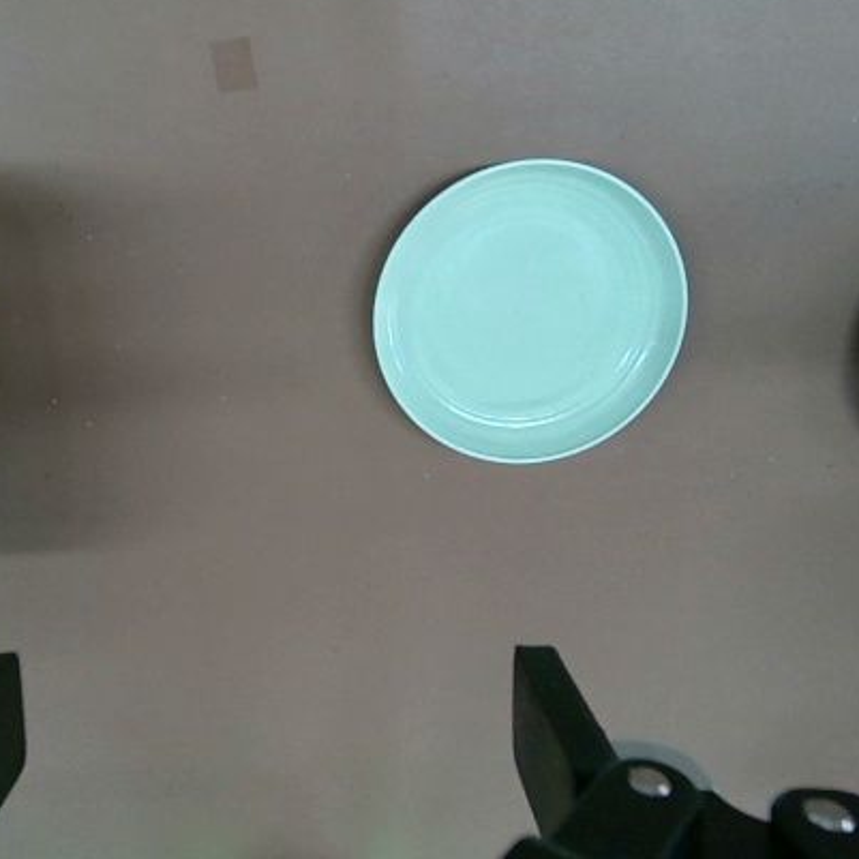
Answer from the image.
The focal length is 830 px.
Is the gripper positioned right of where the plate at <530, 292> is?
No.

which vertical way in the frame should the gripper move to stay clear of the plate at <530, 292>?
Down.

